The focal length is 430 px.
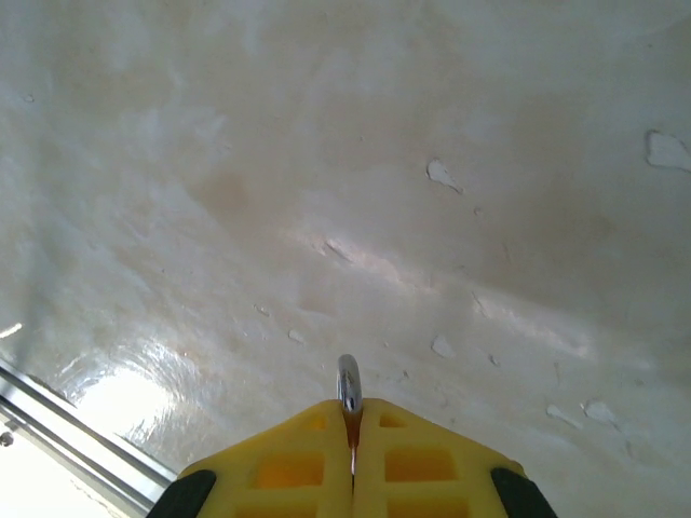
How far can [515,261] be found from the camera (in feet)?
0.39

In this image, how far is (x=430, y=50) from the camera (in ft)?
0.36

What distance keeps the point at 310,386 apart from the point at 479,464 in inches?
4.23

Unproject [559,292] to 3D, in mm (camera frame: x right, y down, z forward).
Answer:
(58, 8, 115)

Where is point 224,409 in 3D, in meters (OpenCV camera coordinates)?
(-0.056, 0.067, 0.193)

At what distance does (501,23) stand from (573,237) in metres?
0.06

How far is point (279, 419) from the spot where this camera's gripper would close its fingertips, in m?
0.10

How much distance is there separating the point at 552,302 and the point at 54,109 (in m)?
0.20

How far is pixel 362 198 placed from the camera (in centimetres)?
13.0

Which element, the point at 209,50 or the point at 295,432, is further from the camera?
the point at 209,50

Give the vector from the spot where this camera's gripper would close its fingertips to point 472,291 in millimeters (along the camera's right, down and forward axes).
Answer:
(37, -27, 32)

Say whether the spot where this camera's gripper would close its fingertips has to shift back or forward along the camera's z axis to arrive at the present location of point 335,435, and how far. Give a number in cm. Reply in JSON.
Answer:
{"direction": "back", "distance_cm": 1.9}

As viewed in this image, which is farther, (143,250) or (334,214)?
(143,250)

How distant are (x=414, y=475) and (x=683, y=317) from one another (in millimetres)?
82

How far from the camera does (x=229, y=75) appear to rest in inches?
5.35

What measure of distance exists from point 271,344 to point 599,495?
0.12 metres

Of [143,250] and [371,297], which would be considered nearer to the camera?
[371,297]

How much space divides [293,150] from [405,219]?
4.2cm

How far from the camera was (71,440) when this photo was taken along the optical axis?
0.27 metres

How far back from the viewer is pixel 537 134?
10.5 centimetres

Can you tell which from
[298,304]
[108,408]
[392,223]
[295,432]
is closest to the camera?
[295,432]

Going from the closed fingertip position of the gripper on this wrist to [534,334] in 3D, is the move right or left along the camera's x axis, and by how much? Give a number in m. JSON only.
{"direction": "right", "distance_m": 0.054}

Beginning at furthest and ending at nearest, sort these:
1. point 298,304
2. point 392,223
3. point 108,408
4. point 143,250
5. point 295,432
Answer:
1. point 108,408
2. point 143,250
3. point 298,304
4. point 392,223
5. point 295,432

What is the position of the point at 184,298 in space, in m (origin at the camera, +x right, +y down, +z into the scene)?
(-0.069, 0.015, 0.180)

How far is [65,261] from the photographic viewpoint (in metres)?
0.21

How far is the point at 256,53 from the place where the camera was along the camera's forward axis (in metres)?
0.13

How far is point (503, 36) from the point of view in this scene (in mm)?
101
